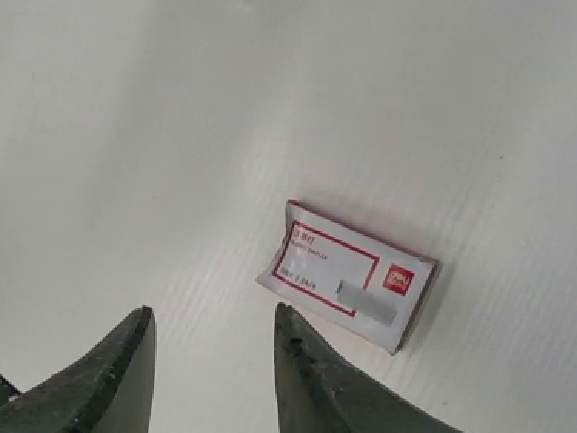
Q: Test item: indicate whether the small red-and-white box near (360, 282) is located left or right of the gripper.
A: Right, that's it.
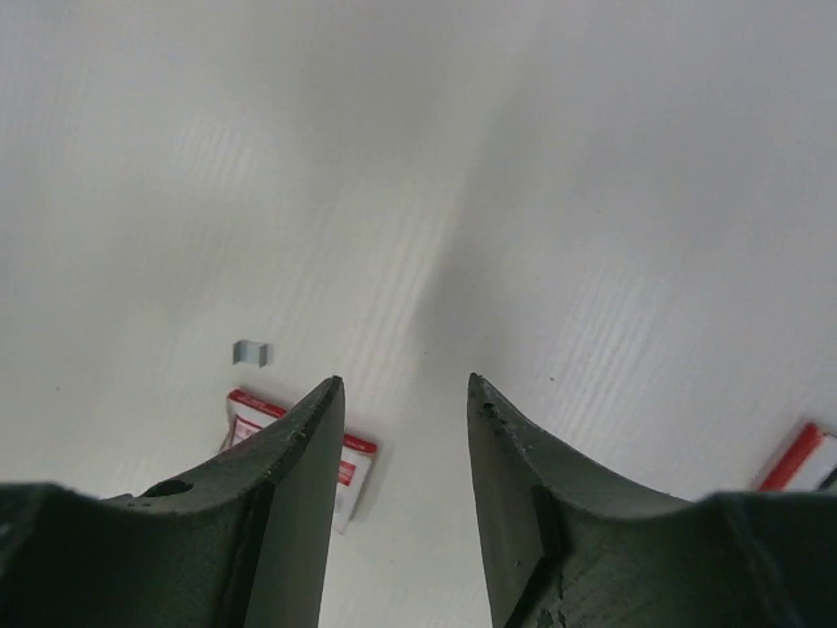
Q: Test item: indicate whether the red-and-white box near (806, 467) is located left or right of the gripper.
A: Right, that's it.
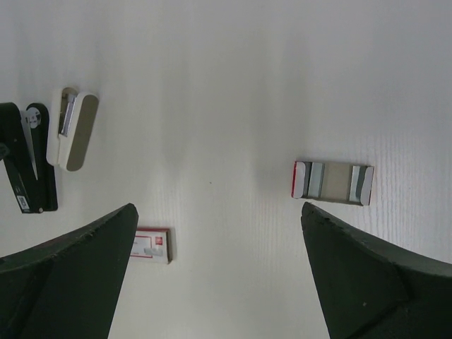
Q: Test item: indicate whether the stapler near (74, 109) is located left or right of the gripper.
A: Left, that's it.
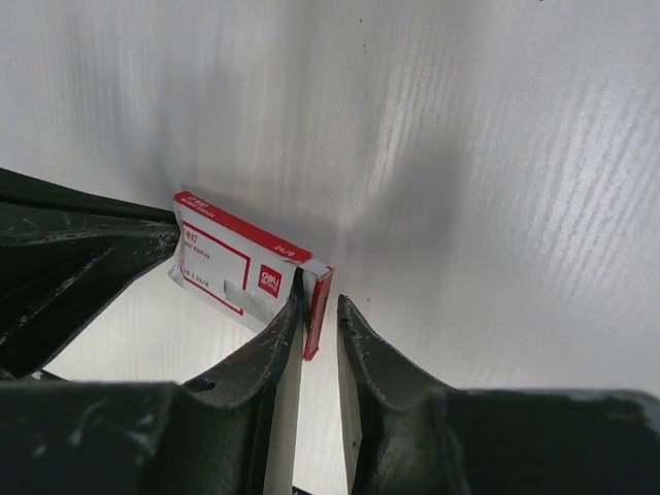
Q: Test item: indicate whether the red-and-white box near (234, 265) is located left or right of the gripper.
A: Left, that's it.
